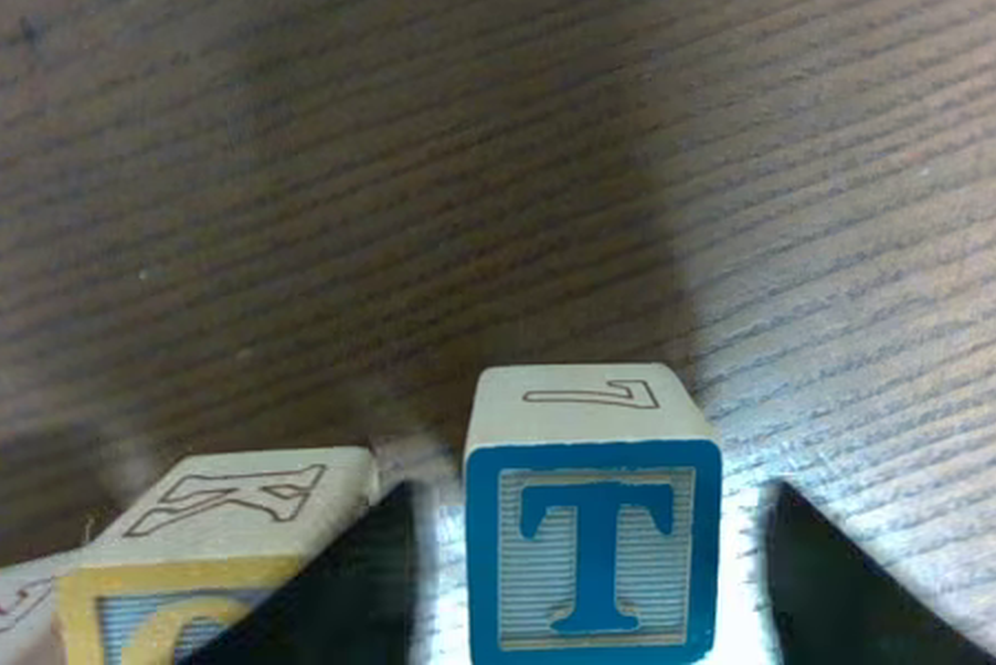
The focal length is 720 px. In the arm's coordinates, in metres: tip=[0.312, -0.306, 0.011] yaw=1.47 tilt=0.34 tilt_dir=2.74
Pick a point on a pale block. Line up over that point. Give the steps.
Pale block: at (592, 462)
Where the gripper would land: (578, 522)
Gap right in the image ≈ 0.000 m
Gap up in the image ≈ 0.014 m
Image right, in the arm's axes = (cos(yaw), sin(yaw)) = (cos(1.47), sin(1.47)) = (0.101, 0.995)
Image up, in the arm's axes = (-sin(yaw), cos(yaw)) = (-0.995, 0.101)
Move = gap right * image right + gap up * image up = 0.000 * (0.101, 0.995) + 0.014 * (-0.995, 0.101) = (-0.014, 0.001) m
Goal = tip + move = (0.312, -0.306) + (-0.014, 0.001) = (0.298, -0.305) m
Distance to move = sqrt((-0.014)^2 + 0.001^2) = 0.014 m
Already lined up (within 0.02 m)? 0.014 < 0.02, so yes
